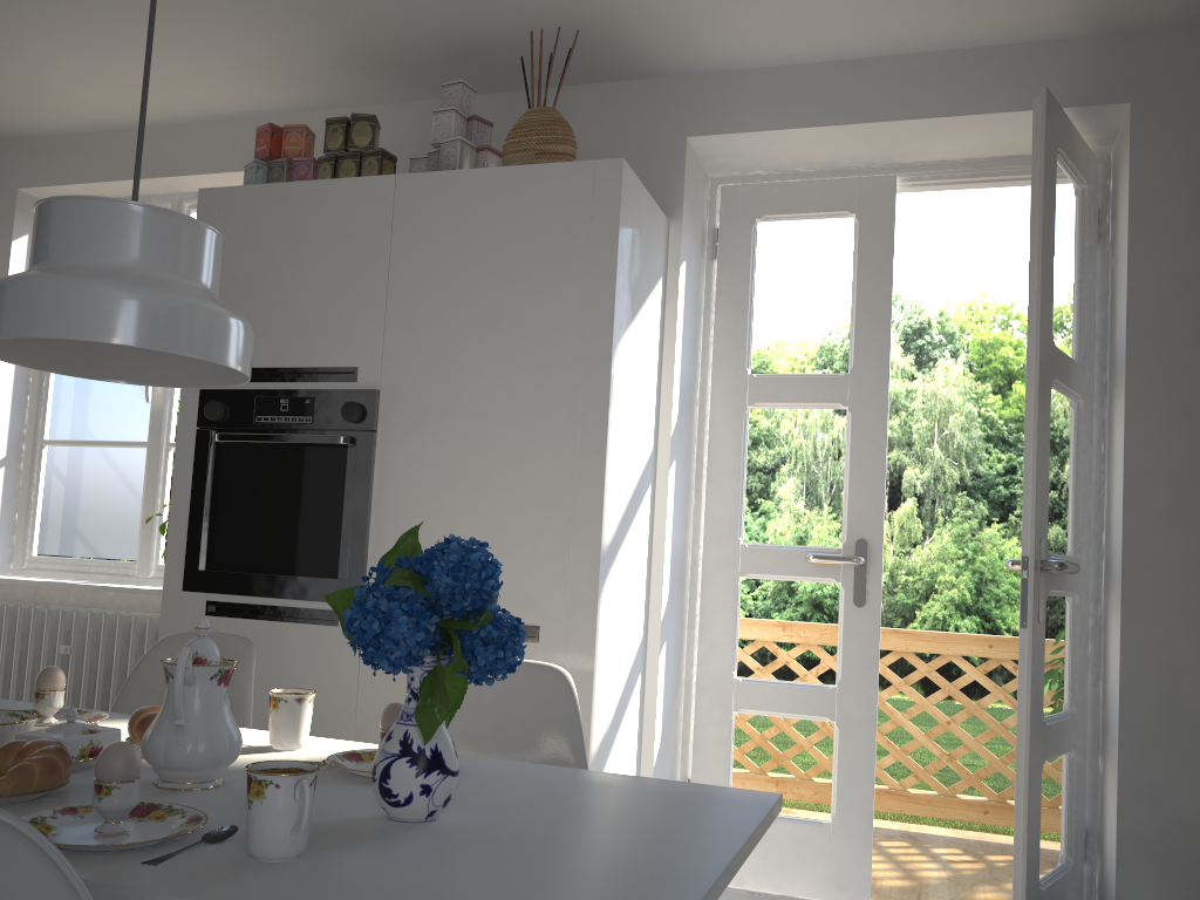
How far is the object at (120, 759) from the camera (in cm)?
116.3
